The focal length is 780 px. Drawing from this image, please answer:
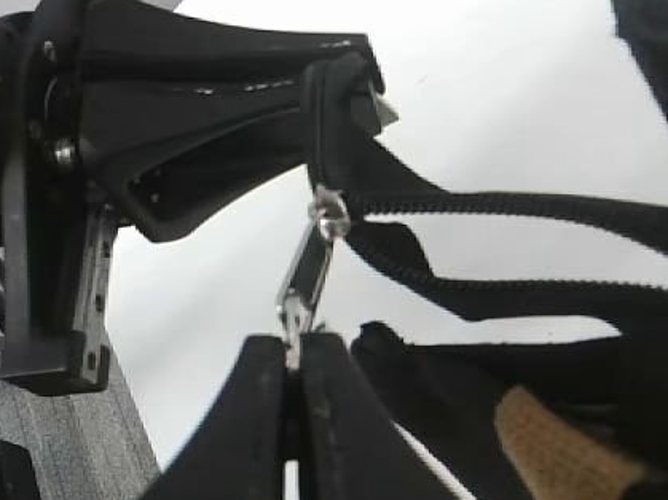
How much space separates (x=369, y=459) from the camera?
8.4 cm

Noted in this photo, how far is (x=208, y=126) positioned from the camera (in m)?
0.188

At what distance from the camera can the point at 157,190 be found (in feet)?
0.691

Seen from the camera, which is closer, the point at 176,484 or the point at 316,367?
the point at 176,484

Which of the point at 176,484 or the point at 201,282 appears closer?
the point at 176,484

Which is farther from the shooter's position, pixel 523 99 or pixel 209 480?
pixel 523 99

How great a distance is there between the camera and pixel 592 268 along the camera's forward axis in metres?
0.339

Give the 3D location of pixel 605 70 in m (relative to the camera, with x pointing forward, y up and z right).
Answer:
(0.369, 0.083, 0.126)

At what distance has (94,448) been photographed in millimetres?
1486

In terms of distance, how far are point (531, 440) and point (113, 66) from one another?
0.132 metres

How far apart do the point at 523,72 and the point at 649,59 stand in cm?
24.6

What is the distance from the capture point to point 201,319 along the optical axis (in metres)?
0.470

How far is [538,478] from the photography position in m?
0.129

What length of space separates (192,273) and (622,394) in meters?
0.384

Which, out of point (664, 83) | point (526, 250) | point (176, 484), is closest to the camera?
point (176, 484)

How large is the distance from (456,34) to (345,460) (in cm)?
38.2

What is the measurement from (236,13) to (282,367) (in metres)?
0.497

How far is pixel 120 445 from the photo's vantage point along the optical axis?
144.8cm

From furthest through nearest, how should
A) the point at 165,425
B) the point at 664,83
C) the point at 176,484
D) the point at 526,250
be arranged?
the point at 165,425
the point at 526,250
the point at 664,83
the point at 176,484

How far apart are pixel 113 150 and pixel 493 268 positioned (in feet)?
0.726

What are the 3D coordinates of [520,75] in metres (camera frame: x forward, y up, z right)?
(0.396, 0.088, 0.093)

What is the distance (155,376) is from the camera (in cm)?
47.6

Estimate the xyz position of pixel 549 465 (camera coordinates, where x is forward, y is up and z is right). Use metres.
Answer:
(0.128, -0.034, 0.034)
